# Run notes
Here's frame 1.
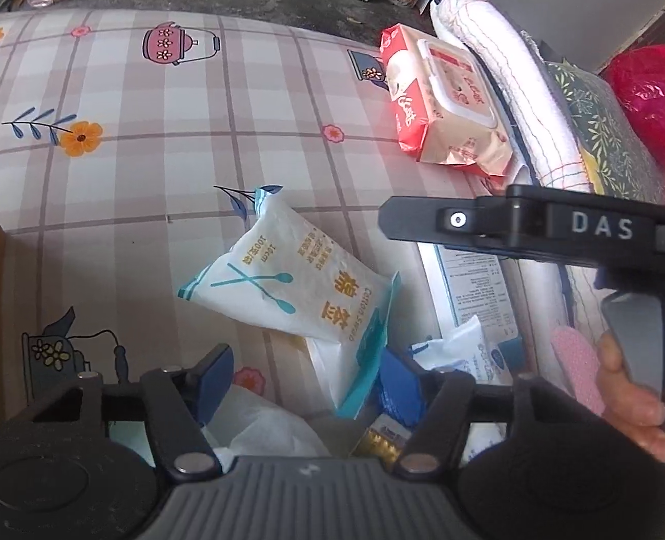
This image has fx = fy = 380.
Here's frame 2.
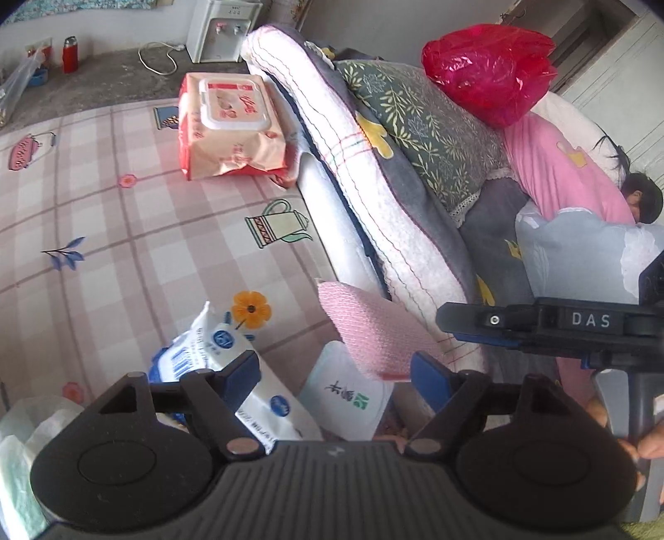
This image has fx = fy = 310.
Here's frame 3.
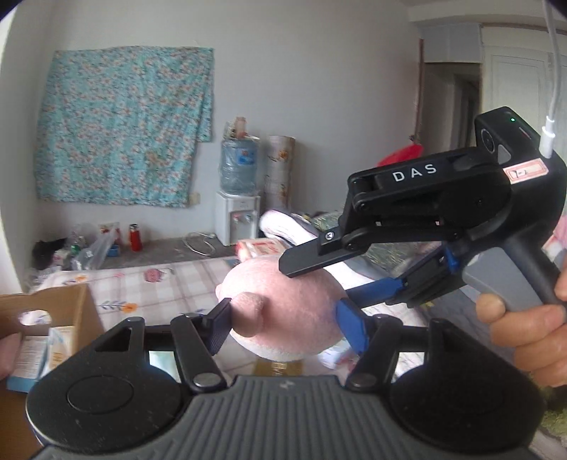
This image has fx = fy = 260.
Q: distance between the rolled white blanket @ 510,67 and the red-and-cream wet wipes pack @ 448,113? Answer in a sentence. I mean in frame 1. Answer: I'd say 155 mm.
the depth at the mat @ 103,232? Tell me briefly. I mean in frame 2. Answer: About 234 mm from the camera.
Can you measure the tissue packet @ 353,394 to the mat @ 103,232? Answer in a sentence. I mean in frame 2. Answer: It's about 268 mm.
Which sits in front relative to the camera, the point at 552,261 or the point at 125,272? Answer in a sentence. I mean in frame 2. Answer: It's the point at 125,272.
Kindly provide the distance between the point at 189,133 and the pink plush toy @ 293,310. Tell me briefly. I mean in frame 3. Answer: About 1858 mm.
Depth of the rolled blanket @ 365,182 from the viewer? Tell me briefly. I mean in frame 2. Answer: 315 mm, roughly.
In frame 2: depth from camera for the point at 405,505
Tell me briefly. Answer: Somewhere near 43 mm.
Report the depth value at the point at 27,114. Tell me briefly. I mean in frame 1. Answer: Estimated at 223 mm.
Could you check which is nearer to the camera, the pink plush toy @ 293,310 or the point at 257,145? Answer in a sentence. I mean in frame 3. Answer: It's the pink plush toy @ 293,310.
